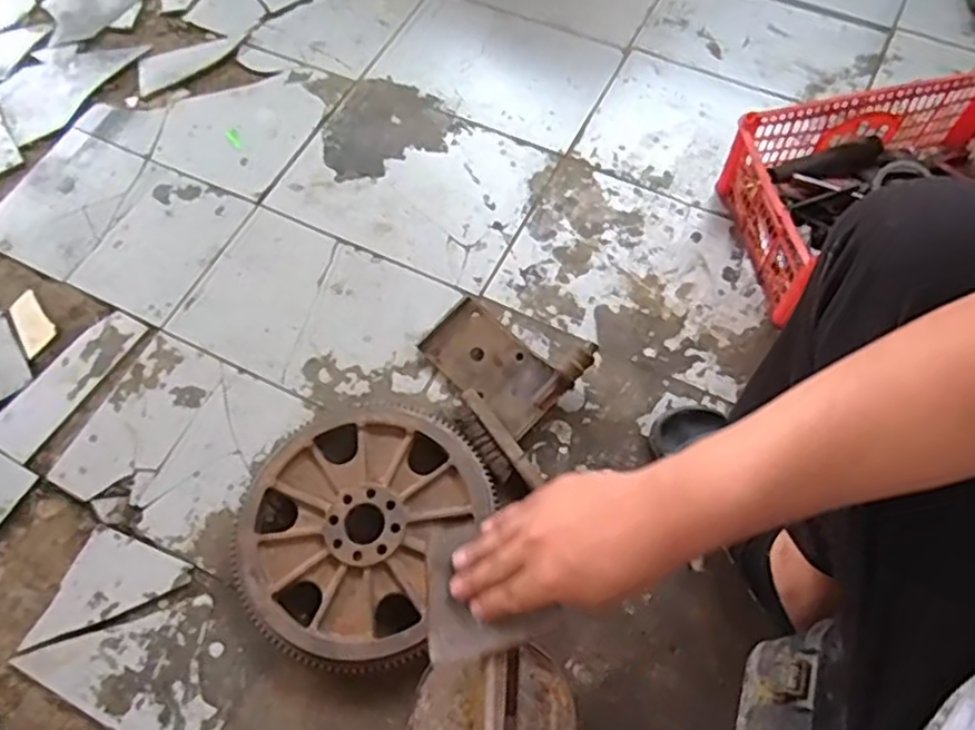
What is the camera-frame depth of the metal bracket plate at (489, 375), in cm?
99.3
